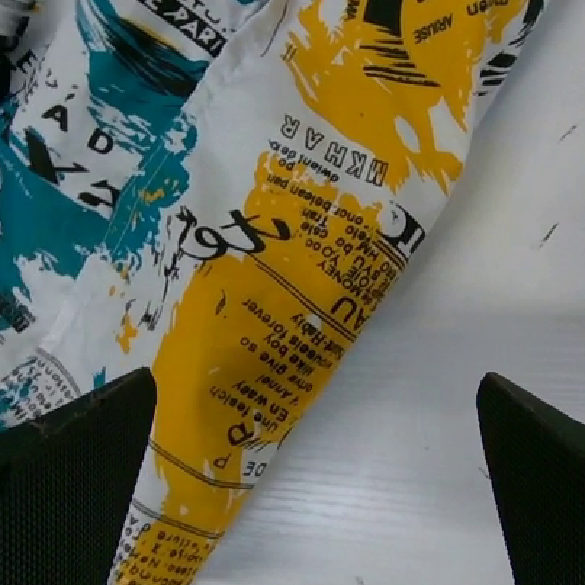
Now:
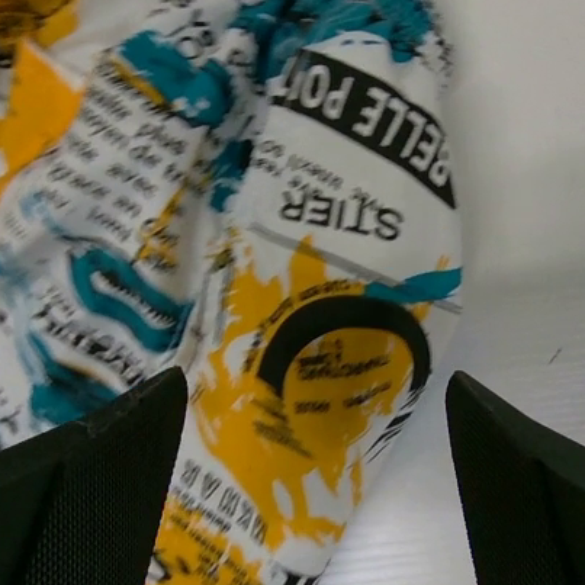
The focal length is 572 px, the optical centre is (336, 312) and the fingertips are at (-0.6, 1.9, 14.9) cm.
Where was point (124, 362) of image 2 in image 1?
[198, 22]
